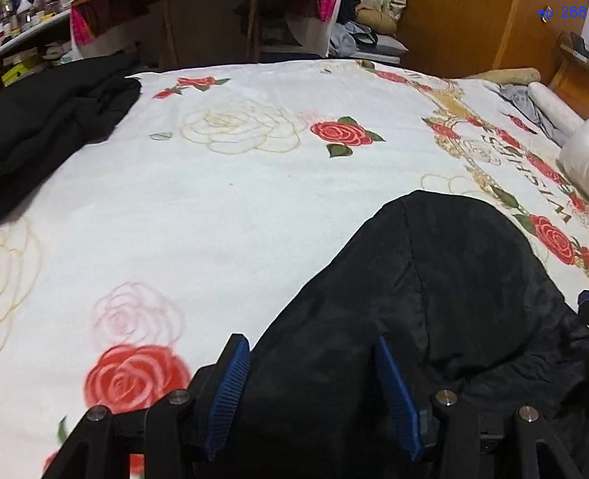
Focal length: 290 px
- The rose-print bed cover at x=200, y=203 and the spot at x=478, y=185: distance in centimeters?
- That's roughly 36.9 centimeters.
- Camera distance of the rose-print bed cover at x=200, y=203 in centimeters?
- Estimated at 27.7 centimeters.
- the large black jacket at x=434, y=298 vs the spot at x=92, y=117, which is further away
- The spot at x=92, y=117.
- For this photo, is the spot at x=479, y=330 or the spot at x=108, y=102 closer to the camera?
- the spot at x=479, y=330
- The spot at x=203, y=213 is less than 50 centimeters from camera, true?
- Yep.
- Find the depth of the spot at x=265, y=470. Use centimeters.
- That's 8.8 centimeters.
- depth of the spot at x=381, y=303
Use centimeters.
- Looks like 13.0 centimeters.
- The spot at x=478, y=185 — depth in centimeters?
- 35.9 centimeters or so.
